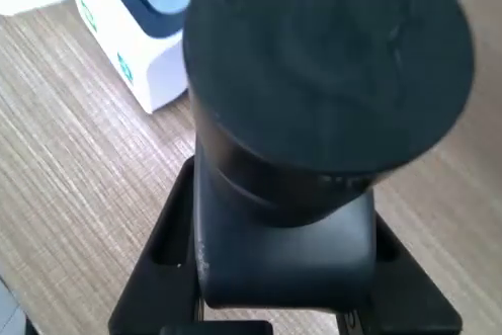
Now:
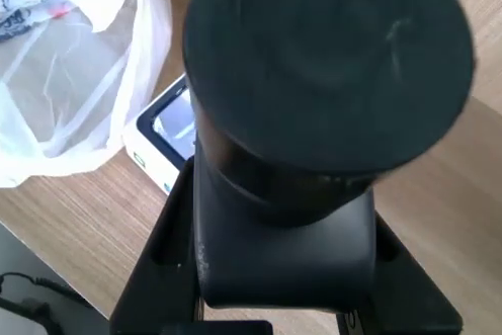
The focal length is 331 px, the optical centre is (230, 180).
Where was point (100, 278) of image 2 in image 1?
out of view
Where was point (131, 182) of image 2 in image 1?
[78, 58]
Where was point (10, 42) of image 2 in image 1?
out of view
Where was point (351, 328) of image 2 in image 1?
on the gripper
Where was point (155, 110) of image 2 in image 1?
out of view
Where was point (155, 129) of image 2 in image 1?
out of view
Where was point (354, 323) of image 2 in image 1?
on the gripper
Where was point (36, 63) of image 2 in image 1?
out of view
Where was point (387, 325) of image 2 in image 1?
on the gripper
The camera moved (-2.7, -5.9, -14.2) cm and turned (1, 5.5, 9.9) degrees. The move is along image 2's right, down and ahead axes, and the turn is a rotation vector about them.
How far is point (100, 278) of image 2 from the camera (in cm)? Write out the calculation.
Same point in image 1: out of view, so can't triangulate
Depth ≈ 31.5 cm
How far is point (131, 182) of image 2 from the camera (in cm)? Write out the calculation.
Same point in image 1: (78, 58)
Lens distortion: small
Corrected for the turn = (78, 58) rotated by (-1, -5.5, -9.9) degrees = (19, 90)
Shift in x = 19 − 131 = -112 px
Pixels from centre = 19 − 230 = -211 px
Depth = (focal length × move right − pixels from centre × move ahead) / shift = (331 × (-2.7) − (-211) × (-14.2)) / (-112) = (-893.7 − 2996.2) / (-112) = -3889.9 / (-112) = 34.7 cm
